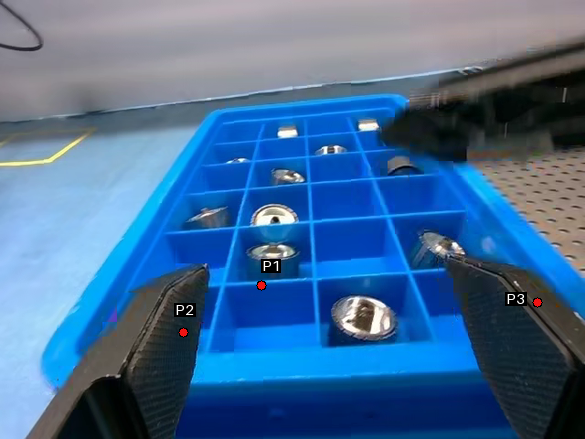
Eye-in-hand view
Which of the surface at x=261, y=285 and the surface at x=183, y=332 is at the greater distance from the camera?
The surface at x=261, y=285

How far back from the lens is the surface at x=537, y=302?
70 millimetres

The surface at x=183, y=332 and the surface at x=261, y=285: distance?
125 millimetres

